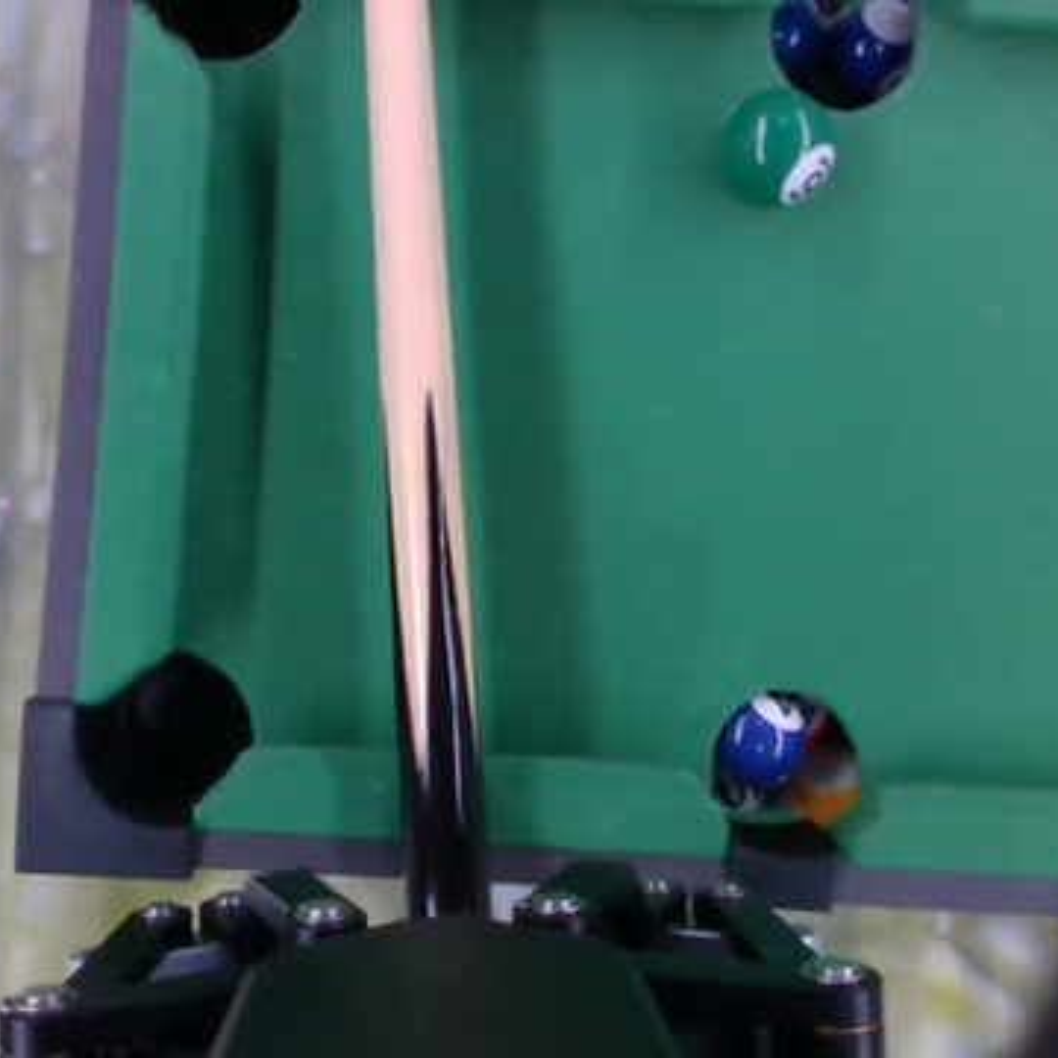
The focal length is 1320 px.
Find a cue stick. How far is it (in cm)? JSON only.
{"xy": [442, 768], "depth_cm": 27.8}
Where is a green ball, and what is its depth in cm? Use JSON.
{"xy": [780, 136], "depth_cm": 29.2}
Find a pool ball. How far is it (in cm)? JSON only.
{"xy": [762, 736], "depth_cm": 31.8}
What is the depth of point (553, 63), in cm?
30.9
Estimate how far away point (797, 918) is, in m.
0.372
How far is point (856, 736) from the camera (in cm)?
31.6
